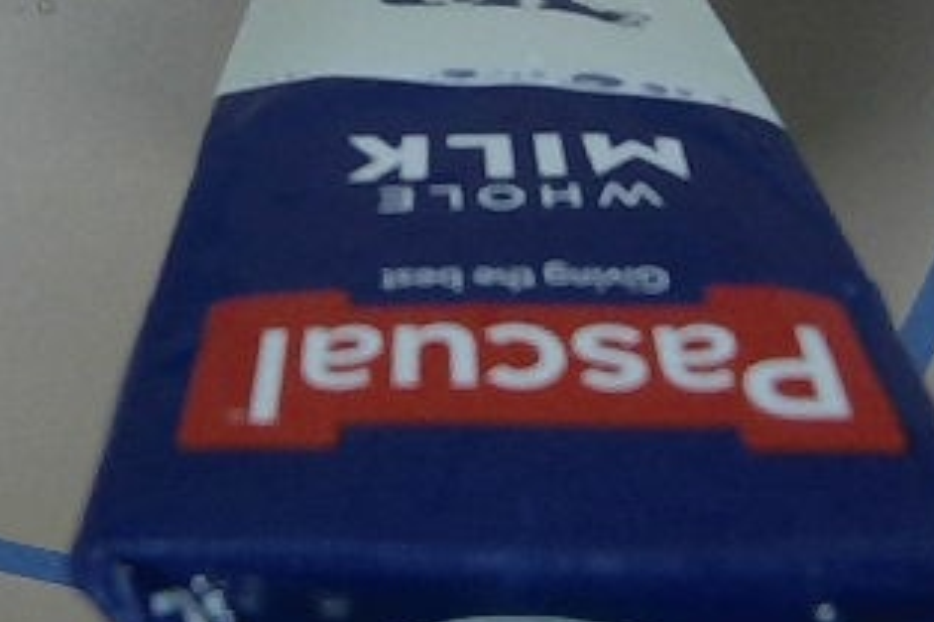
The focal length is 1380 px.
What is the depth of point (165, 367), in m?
0.118
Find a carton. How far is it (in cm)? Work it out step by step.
Location: (516, 355)
Endpoints: (129, 376), (917, 376)
Size in the image = 917 - 129 = 788 px
True size: about 6.7 cm
Distance from the camera = focal length * true size / size in the image = 1380 * 6.7 / 788 = 11.7 cm
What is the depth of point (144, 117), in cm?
28.6
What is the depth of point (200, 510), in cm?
10.2
